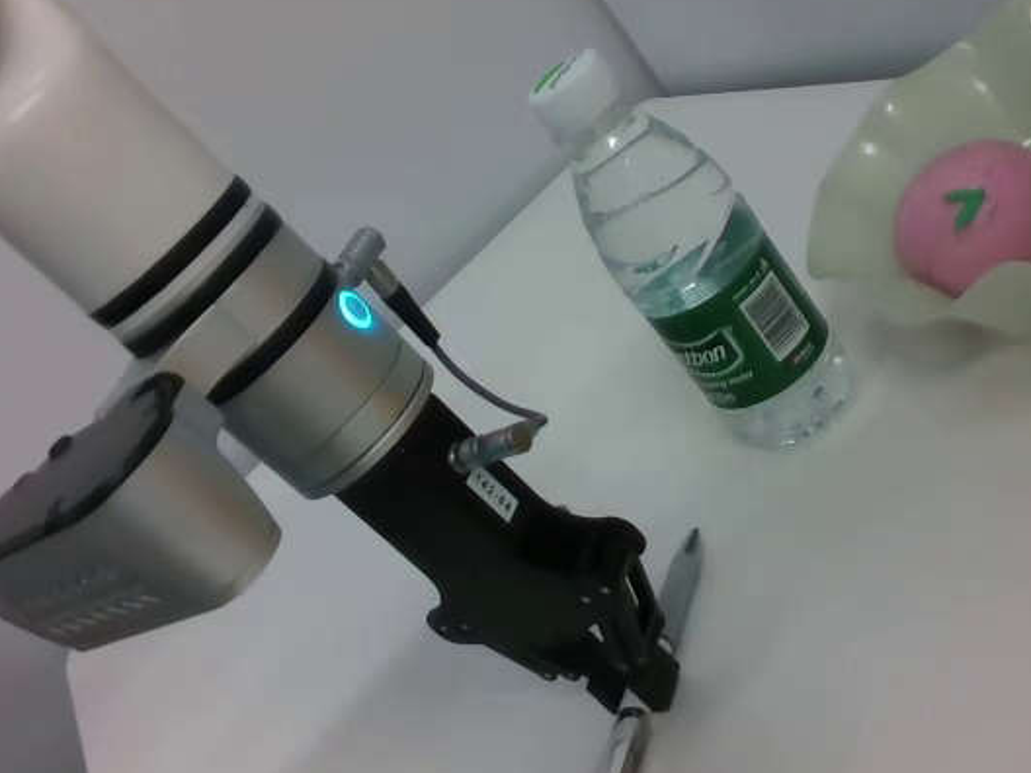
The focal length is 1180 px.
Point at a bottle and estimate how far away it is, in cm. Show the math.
Pixel: (703, 280)
Opposite edges: (557, 64), (814, 432)
Apparent size = sqrt((814 - 557)^2 + (432 - 64)^2) = 449 px
Actual size: about 18.1 cm
Distance from the camera = focal length * actual size / apparent size = 1180 * 18.1 / 449 = 47.6 cm
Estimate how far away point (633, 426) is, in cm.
58.4
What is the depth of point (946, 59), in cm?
54.2
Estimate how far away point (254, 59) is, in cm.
82.9
